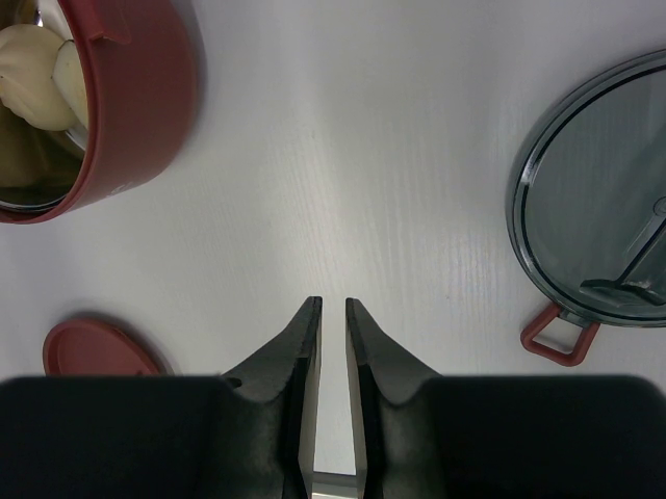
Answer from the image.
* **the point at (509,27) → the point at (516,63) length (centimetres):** 1.8
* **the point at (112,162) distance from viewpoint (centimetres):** 19.4
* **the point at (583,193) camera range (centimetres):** 21.2
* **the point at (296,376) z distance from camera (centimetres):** 8.0
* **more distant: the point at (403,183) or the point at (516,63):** point at (403,183)
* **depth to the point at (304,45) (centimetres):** 22.8
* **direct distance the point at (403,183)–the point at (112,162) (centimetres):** 15.5
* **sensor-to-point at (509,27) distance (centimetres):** 20.0
